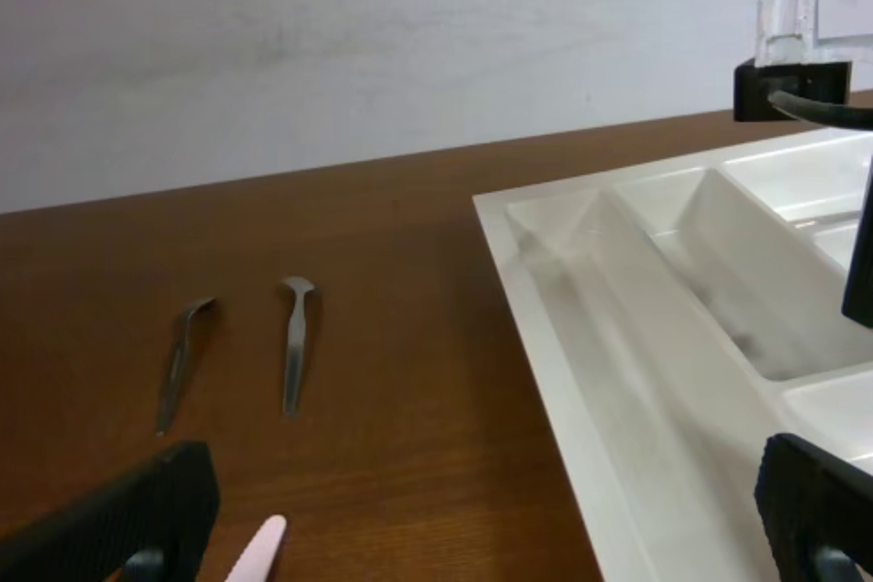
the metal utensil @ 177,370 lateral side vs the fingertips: Left
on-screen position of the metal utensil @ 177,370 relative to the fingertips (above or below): Above
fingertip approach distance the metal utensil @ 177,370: 23.0 cm
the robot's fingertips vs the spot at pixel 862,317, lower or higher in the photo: Lower
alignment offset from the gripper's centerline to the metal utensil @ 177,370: Left 20.3 cm, then down 15.2 cm
